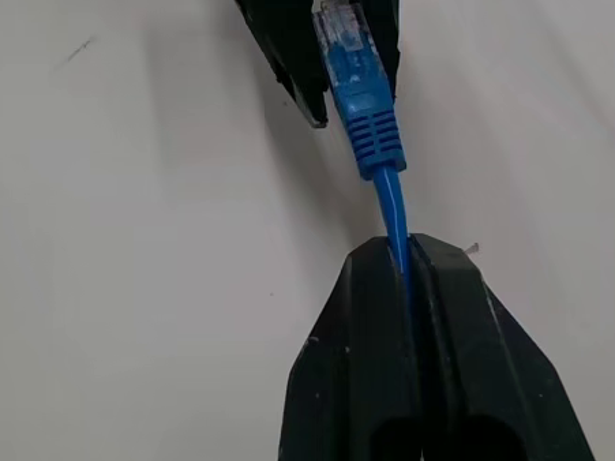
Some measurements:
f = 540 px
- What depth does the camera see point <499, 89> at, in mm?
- ~204 mm
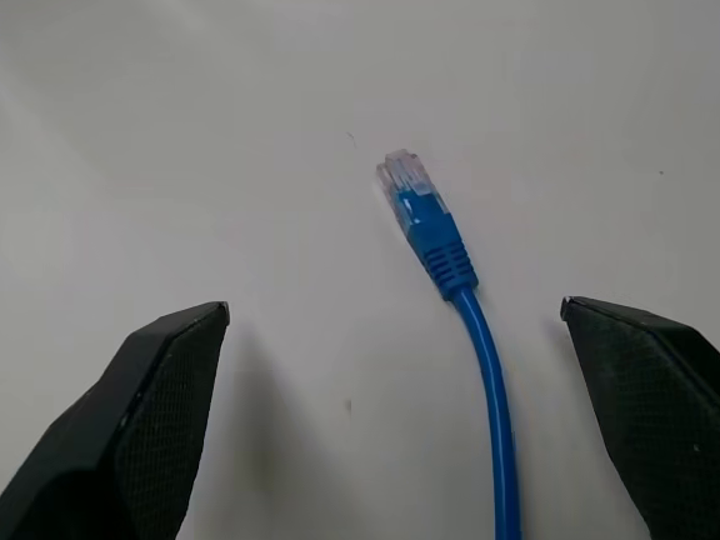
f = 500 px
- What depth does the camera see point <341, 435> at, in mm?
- ~104 mm
